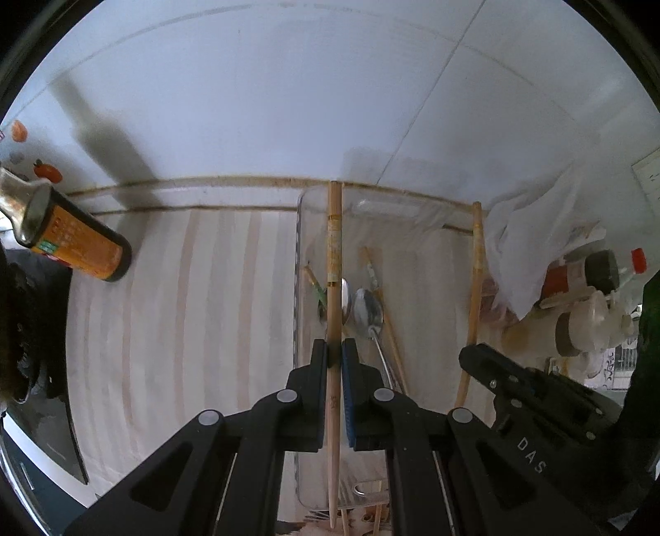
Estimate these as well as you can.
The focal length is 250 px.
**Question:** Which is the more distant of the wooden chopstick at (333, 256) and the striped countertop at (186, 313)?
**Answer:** the striped countertop

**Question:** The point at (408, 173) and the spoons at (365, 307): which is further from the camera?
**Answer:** the spoons at (365, 307)

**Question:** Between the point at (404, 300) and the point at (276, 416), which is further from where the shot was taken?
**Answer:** the point at (404, 300)

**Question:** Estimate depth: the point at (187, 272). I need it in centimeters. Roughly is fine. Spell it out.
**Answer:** twenty-six centimetres

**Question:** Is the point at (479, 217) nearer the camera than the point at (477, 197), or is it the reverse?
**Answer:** the point at (479, 217)

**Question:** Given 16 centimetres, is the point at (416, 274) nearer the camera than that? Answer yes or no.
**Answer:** no

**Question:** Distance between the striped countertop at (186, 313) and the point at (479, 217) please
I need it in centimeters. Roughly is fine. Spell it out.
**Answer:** thirty centimetres

